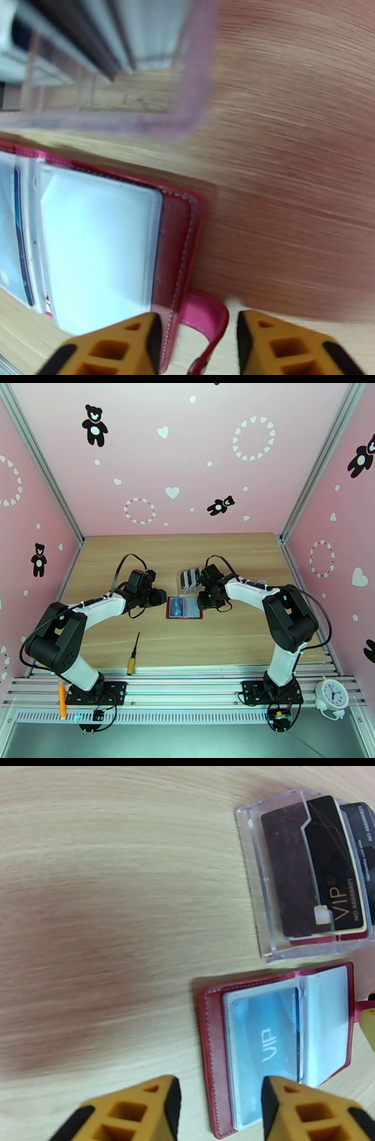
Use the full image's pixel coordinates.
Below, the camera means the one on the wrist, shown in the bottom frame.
The sideways correction needed to align the end effector with the blue VIP credit card at 263,1038 is 25 mm right.
Along the gripper's pointing direction, the blue VIP credit card at 263,1038 lies ahead of the fingertips by 54 mm.
